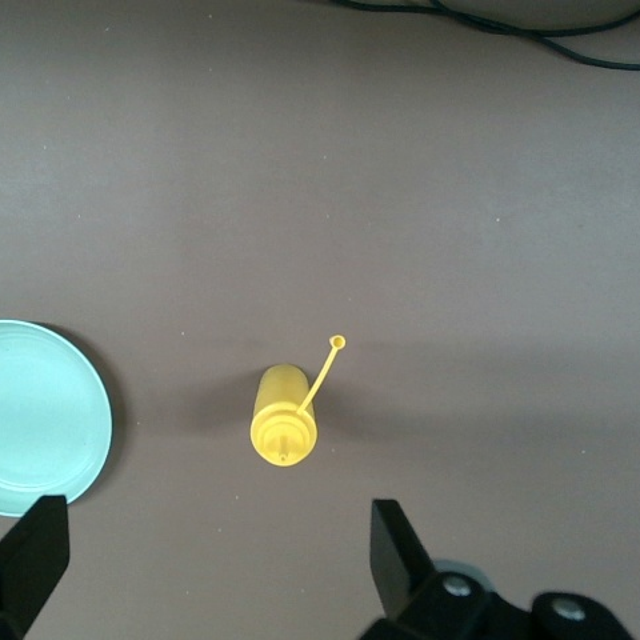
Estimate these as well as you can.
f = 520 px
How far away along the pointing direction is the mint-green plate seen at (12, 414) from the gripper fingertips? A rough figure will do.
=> Along the gripper's pointing direction, the mint-green plate seen at (12, 414) lies ahead of the fingertips by 0.35 metres.
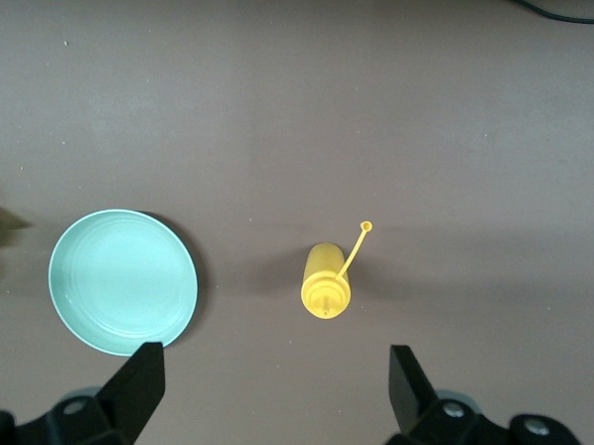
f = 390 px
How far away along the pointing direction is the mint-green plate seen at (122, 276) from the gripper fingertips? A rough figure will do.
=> Along the gripper's pointing direction, the mint-green plate seen at (122, 276) lies ahead of the fingertips by 0.35 metres.
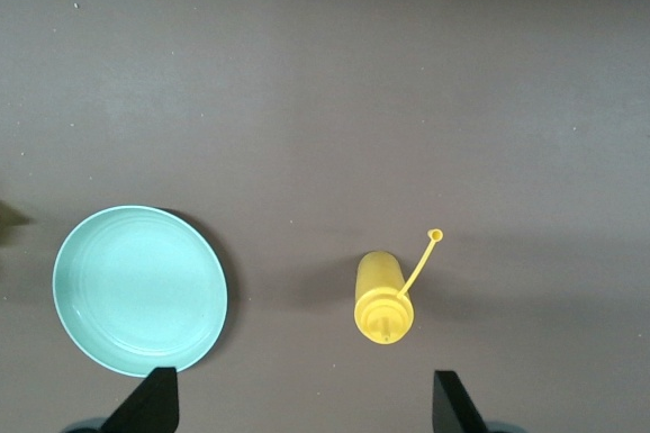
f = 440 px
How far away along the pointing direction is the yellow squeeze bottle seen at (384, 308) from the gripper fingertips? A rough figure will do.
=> Along the gripper's pointing direction, the yellow squeeze bottle seen at (384, 308) lies ahead of the fingertips by 0.17 metres.
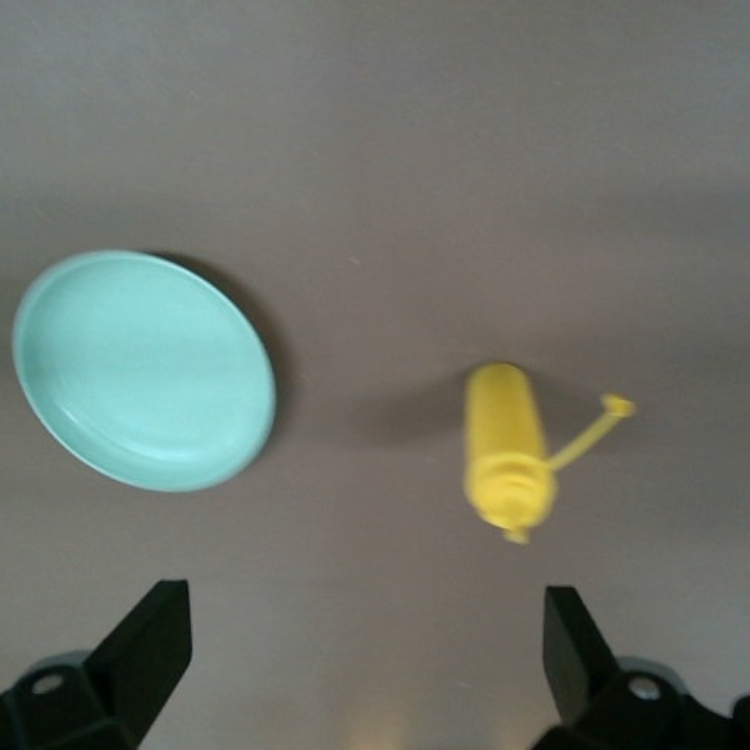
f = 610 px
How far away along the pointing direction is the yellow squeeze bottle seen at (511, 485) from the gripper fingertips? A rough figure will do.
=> Along the gripper's pointing direction, the yellow squeeze bottle seen at (511, 485) lies ahead of the fingertips by 0.17 metres.
